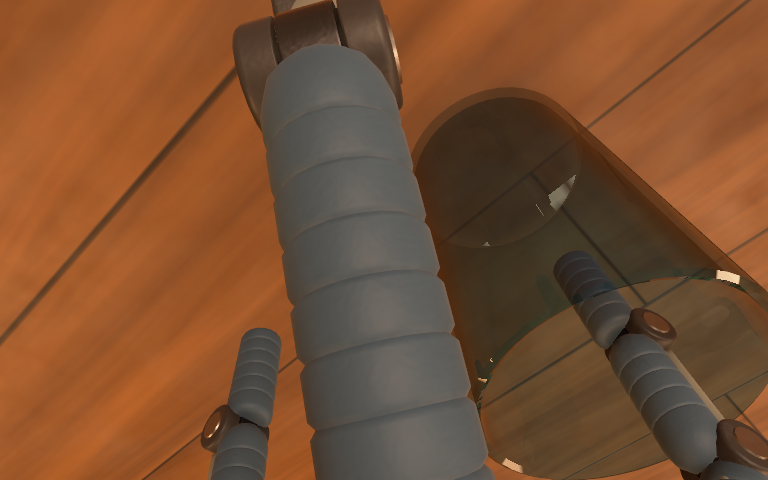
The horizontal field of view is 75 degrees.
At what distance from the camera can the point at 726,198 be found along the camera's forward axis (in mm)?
246

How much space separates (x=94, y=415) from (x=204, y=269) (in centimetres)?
13.1

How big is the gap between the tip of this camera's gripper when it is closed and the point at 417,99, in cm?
6.0

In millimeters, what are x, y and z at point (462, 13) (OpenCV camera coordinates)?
(29, -84, 186)

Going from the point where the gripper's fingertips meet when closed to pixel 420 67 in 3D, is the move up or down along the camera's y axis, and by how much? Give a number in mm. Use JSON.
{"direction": "up", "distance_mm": 63}

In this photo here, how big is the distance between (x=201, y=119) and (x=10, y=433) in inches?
9.32

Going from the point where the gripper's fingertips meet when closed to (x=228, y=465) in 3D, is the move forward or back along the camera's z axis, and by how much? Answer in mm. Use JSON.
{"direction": "back", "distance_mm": 28}

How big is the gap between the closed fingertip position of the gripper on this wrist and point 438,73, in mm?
68

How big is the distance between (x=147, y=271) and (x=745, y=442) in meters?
0.234

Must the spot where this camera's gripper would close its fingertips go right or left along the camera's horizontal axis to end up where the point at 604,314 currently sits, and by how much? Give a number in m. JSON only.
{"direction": "right", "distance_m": 0.067}

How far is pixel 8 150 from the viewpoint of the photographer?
0.652 feet

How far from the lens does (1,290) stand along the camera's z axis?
0.236 meters

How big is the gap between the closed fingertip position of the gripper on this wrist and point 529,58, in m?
0.089

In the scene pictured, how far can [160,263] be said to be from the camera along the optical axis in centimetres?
23.6

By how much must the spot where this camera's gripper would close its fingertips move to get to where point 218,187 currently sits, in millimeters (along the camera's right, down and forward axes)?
(-75, -19, 40)

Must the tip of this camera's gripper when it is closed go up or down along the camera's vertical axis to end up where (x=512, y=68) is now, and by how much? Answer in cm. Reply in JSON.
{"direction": "up", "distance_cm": 6.4}

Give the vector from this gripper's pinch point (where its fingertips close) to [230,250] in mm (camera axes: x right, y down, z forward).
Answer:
(-75, 9, 59)

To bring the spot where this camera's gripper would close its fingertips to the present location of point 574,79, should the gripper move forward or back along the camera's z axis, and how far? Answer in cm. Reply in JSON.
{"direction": "forward", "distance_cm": 2.8}

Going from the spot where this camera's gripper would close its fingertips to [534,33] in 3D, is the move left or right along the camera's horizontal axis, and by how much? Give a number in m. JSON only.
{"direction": "right", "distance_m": 0.054}

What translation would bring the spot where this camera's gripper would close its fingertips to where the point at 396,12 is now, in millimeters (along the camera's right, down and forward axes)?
(1, -79, 7)
